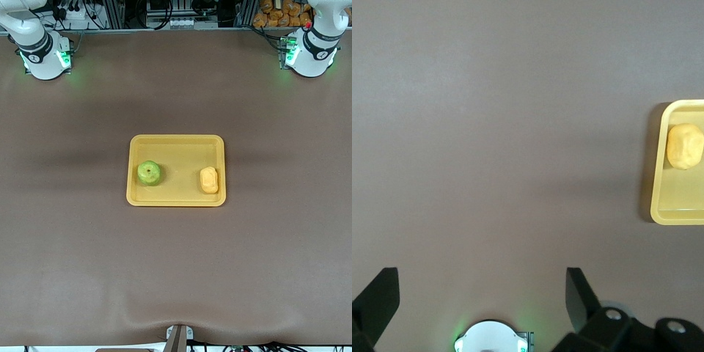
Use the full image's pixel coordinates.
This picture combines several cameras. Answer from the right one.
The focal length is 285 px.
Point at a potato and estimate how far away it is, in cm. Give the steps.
Pixel: (684, 145)
Endpoints: (684, 123), (684, 169)
Size in pixels = 169 - 123 = 46 px
Real size ≈ 9.2 cm
Distance from the camera = focal length × real size / size in pixels = 285 × 9.2 / 46 = 57.0 cm
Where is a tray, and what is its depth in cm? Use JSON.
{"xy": [690, 214], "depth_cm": 62.6}
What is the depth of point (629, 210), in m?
0.637
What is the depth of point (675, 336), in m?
0.091
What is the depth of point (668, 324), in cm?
9.7
